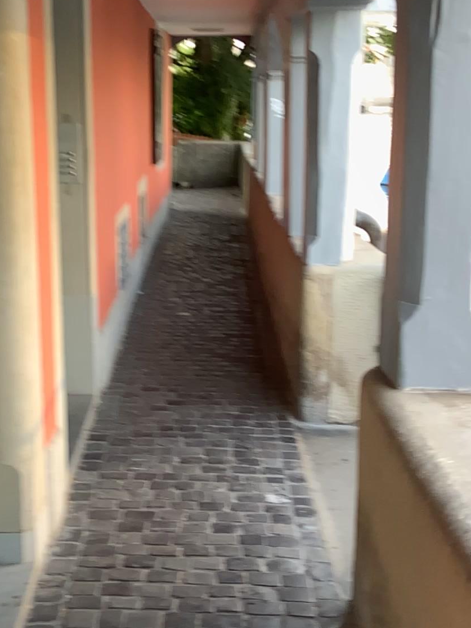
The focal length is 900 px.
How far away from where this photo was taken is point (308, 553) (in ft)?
9.91

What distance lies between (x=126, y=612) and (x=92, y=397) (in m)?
1.92

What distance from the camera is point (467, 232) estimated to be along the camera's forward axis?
7.46 ft

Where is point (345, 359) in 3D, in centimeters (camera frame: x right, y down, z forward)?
(50, 21, 416)

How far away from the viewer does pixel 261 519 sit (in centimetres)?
326

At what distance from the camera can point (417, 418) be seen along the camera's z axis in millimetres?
2128

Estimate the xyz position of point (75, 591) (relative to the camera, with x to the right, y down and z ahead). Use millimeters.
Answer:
(-488, 850, 2706)

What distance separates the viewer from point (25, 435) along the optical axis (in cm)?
290

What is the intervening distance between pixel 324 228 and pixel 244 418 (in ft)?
3.26

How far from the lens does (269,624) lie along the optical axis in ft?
8.47

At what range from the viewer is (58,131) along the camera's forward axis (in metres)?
4.02

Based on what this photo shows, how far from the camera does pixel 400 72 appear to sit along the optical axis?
224cm

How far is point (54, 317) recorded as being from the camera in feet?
12.4

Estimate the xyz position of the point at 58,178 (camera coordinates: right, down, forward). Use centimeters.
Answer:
(-80, -62, 403)
